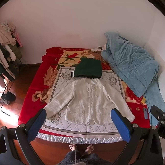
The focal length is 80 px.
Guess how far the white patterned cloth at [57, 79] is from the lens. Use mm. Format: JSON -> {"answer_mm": 932}
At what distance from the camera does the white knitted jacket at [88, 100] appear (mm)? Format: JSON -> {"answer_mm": 772}
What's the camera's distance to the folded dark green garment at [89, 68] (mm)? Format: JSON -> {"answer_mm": 913}
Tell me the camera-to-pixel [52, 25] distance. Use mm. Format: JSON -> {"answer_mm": 1005}
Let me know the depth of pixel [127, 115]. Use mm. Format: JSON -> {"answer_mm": 656}
